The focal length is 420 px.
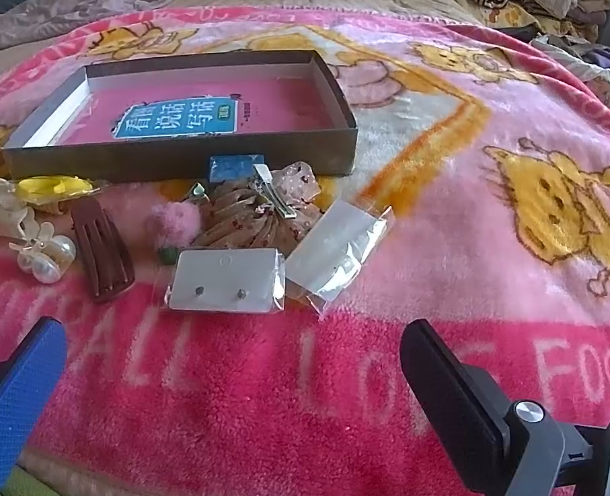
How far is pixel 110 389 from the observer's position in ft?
0.678

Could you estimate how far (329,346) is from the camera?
0.745 feet

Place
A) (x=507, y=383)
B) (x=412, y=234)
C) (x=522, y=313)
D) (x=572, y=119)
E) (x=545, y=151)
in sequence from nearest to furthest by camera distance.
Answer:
(x=507, y=383)
(x=522, y=313)
(x=412, y=234)
(x=545, y=151)
(x=572, y=119)

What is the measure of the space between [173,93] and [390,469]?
44.2 centimetres

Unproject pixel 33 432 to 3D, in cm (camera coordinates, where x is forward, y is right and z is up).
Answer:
(19.4, -15.8, -11.9)

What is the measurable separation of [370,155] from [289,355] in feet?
0.681

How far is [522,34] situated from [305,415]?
5.758ft

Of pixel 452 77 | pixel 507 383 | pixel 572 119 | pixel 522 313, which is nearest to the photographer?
pixel 507 383

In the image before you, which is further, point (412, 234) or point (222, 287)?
point (412, 234)

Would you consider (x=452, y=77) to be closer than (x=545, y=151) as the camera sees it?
No

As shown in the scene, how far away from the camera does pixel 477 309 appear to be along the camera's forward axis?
24.6 centimetres

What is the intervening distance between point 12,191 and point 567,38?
6.169 feet

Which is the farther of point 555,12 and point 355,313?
point 555,12

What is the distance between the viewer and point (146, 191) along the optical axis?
0.308 m

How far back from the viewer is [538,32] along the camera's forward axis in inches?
53.89

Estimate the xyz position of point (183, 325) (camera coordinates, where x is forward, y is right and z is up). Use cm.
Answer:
(23.4, -7.1, -4.7)

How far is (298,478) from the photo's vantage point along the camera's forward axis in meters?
0.191

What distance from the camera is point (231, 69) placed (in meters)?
0.471

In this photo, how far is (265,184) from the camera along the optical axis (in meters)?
0.271

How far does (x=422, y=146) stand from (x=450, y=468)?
0.909 feet

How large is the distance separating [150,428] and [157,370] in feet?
0.111

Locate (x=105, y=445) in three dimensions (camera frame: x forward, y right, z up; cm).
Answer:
(19.4, -10.6, -11.5)

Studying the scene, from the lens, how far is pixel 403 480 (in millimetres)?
190
